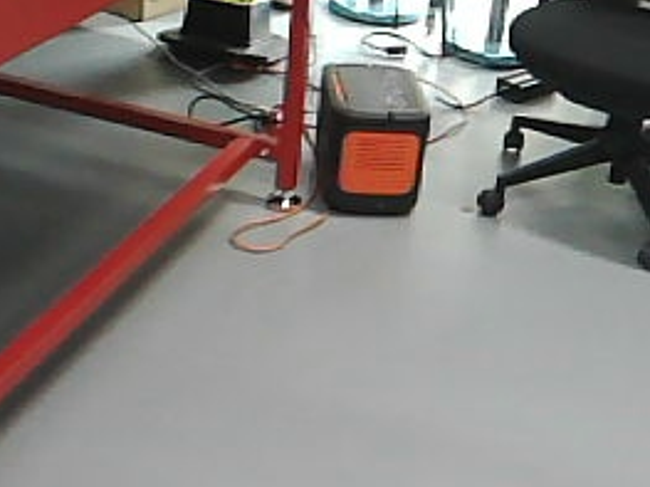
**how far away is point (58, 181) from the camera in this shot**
Looks like 261 centimetres.

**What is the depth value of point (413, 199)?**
Looks like 262 centimetres.

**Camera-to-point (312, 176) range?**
Maybe 275 centimetres.

